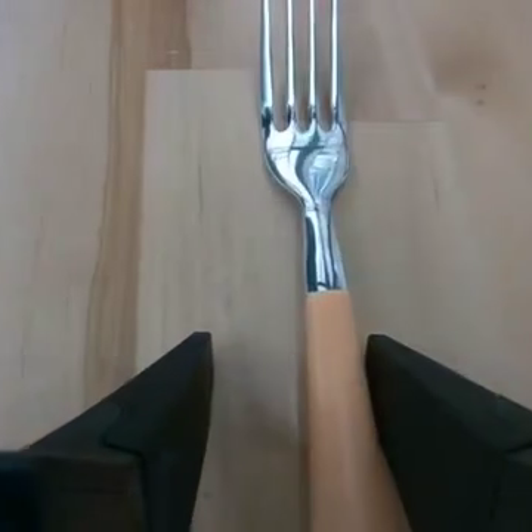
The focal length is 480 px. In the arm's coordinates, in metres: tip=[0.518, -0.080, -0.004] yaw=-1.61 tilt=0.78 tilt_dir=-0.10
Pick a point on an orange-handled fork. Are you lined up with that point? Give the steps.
Orange-handled fork: pixel (339, 399)
Going straight down, the gripper lands at: (289, 356)
Error right in the picture ≈ 0.009 m
Error up in the picture ≈ -0.011 m
Picture right, in the arm's axes = (cos(yaw), sin(yaw)) = (cos(-1.61), sin(-1.61)) = (-0.039, -0.999)
Picture up, in the arm's axes = (-sin(yaw), cos(yaw)) = (0.999, -0.039)
Move = error right × picture right + error up × picture up = 0.009 × (-0.039, -0.999) + (-0.011) × (0.999, -0.039) = (-0.011, -0.009) m
Target = tip + move = (0.518, -0.080) + (-0.011, -0.009) = (0.507, -0.089) m
Distance to move = √((-0.011)² + (-0.009)²) = 0.014 m
Lined up (within 0.02 m)? 0.014 < 0.02, so yes
